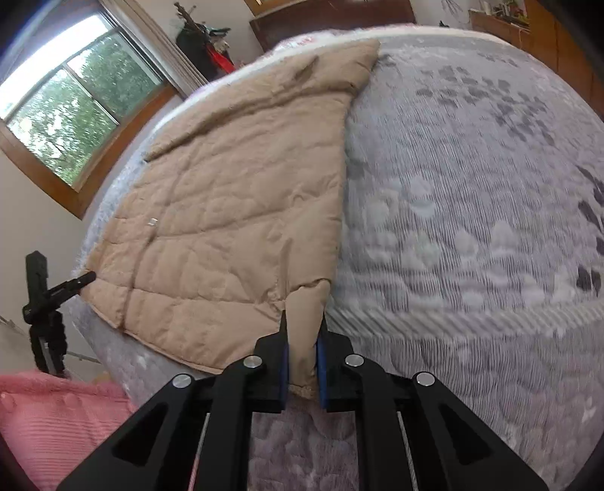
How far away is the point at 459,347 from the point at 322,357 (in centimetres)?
7.5

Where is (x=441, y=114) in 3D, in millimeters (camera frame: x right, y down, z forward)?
(141, -146, 164)

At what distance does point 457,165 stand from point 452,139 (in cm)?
3.5

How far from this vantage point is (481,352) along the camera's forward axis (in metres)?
0.09

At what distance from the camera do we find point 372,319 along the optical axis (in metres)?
0.12

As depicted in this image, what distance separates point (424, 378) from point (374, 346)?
5.0 cm

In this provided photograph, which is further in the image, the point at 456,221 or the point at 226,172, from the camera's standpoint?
the point at 226,172

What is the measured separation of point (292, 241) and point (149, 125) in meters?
2.00

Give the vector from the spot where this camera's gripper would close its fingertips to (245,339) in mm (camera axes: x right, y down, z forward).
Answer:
(-35, 12, 7)

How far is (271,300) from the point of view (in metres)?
0.14

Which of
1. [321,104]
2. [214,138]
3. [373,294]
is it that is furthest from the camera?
[214,138]

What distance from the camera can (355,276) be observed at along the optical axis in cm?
13.7

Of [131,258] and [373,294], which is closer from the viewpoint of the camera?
[373,294]

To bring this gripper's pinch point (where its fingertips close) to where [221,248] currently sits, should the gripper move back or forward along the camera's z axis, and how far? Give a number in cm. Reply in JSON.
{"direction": "forward", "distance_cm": 4.9}

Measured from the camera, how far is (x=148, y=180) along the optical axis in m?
0.34

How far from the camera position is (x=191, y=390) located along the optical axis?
6.0 centimetres

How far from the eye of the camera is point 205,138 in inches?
12.39

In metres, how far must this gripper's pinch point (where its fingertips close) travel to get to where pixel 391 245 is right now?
0.07

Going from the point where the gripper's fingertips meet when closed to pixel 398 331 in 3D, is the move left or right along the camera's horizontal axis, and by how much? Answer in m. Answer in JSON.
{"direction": "right", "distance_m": 0.051}

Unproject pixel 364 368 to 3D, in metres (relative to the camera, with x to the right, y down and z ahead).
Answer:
(0.022, 0.037, 0.072)

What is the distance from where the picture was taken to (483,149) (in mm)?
131

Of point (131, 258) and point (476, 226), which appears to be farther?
point (131, 258)

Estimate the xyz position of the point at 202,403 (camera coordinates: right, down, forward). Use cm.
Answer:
(-3.3, 4.8, 6.2)

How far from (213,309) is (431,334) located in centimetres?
14.2

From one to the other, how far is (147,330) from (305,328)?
17.1 cm

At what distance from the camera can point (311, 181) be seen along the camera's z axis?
0.546ft

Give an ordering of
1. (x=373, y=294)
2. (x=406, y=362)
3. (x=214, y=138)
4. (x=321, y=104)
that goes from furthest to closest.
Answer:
(x=214, y=138)
(x=321, y=104)
(x=373, y=294)
(x=406, y=362)
